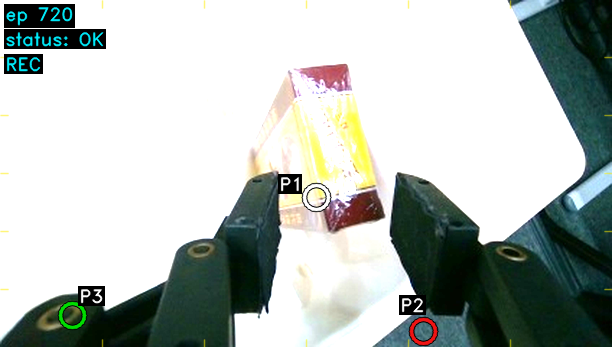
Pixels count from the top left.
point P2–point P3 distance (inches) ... 40
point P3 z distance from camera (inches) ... 2
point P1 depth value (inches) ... 4
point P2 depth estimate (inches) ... 35
